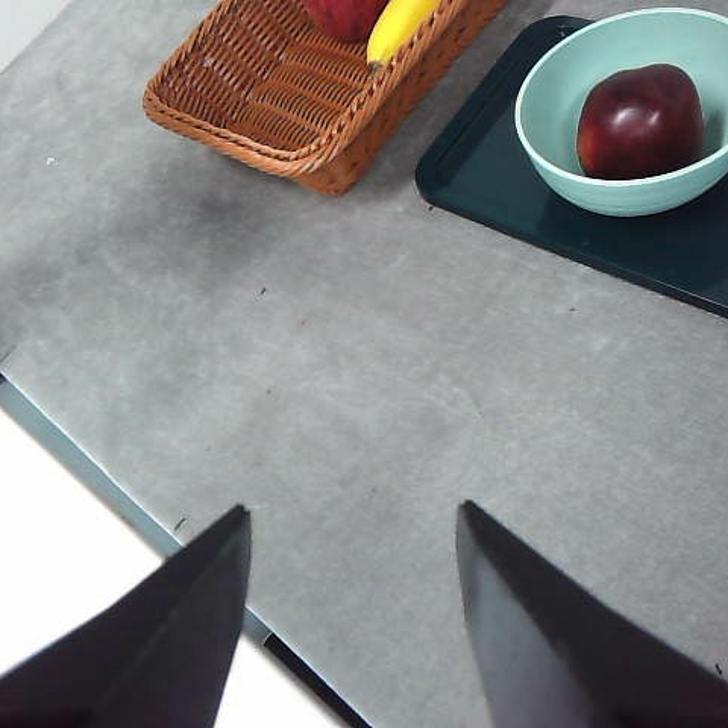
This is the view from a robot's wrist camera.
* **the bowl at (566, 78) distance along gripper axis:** 31.7 centimetres.
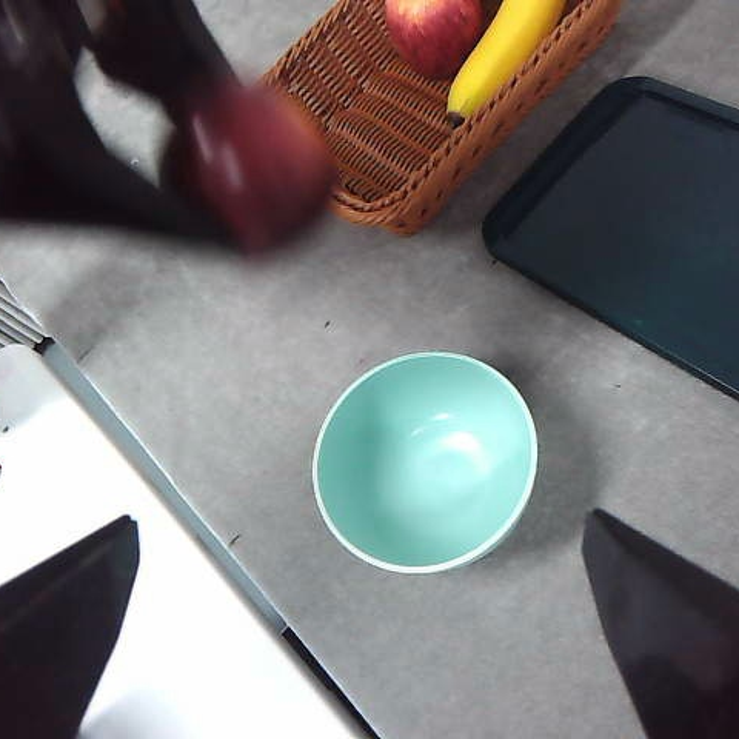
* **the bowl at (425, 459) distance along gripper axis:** 25.7 centimetres.
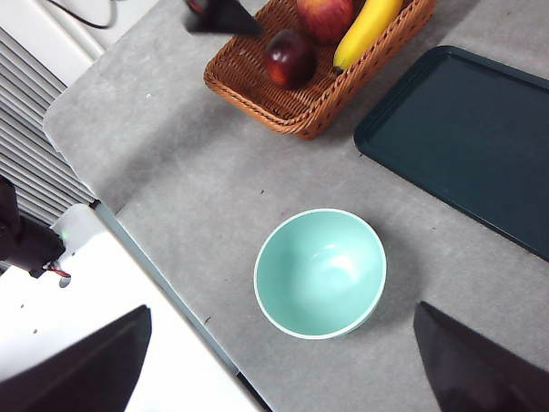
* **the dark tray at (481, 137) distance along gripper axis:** 31.1 centimetres.
